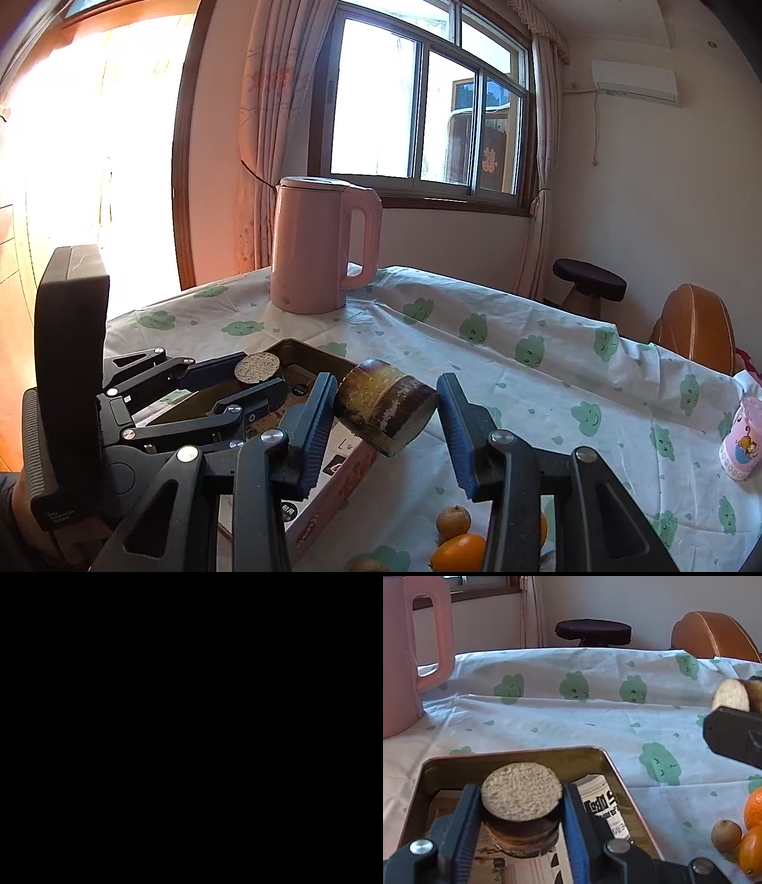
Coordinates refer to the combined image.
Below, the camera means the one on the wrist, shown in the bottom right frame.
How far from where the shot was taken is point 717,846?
194mm

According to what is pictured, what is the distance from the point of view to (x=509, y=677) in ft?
1.377

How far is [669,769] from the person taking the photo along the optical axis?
0.289 metres

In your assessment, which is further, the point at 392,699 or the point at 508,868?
the point at 392,699

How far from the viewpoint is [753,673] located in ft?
1.542

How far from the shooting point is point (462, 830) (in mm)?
85

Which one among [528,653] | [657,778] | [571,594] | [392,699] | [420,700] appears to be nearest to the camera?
[657,778]

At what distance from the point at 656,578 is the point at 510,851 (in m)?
2.581

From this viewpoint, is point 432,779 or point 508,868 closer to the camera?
point 508,868

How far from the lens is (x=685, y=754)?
1.030 ft

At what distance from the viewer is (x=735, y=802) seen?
24.5cm

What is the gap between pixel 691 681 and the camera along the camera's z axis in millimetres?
449

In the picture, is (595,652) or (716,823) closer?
(716,823)

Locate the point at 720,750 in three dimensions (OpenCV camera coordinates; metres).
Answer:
(0.058, 0.008, 0.100)

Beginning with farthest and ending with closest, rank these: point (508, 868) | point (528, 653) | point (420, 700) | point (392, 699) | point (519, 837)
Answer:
point (528, 653) → point (420, 700) → point (392, 699) → point (508, 868) → point (519, 837)

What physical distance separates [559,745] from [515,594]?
7.067 ft

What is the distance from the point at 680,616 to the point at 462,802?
261.4 centimetres

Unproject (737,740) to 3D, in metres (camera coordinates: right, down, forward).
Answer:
(0.061, 0.004, 0.093)

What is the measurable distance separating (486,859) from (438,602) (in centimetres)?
30.7

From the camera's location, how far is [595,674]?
0.434m

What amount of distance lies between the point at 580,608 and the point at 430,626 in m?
1.505

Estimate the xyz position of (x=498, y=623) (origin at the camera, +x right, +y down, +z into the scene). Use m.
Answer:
(-0.524, -0.788, 1.952)

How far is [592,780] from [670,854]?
9.0 cm
